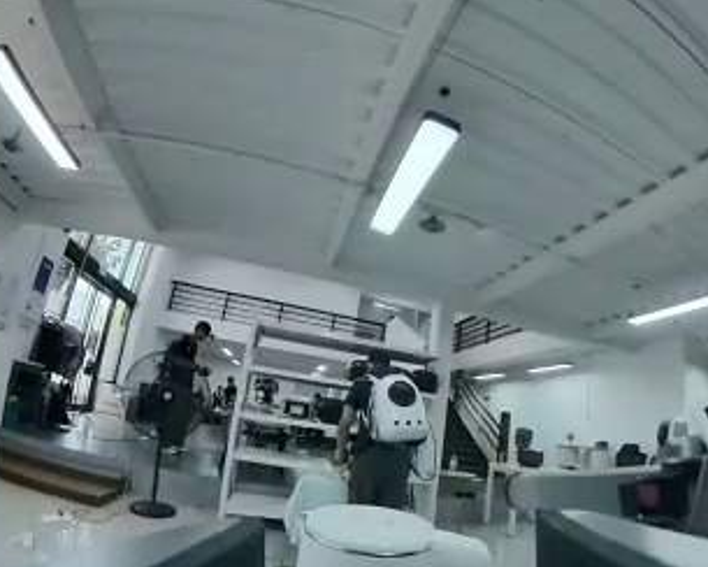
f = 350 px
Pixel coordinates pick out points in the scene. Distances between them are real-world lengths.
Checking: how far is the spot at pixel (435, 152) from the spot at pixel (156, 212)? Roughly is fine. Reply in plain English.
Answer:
distance from the spot at pixel (435, 152) to the spot at pixel (156, 212) is roughly 3.0 m
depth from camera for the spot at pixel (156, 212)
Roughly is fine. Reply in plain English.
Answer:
The estimated depth of the spot at pixel (156, 212) from the camera is 3.5 m.
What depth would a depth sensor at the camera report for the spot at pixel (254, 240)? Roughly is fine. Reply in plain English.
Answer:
Measured from the camera, the spot at pixel (254, 240) is 3.9 m away.
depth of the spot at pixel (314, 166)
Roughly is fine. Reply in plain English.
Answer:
The spot at pixel (314, 166) is at a depth of 2.7 m.
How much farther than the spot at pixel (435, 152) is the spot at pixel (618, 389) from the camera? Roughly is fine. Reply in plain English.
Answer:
The distance from the camera to the spot at pixel (618, 389) exceeds that to the spot at pixel (435, 152) by 2.2 m.
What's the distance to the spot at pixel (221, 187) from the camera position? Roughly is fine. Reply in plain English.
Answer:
The distance from the camera to the spot at pixel (221, 187) is 3.1 m.
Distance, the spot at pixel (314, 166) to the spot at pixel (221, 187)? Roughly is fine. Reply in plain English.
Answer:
The distance of the spot at pixel (314, 166) from the spot at pixel (221, 187) is about 1.0 m.
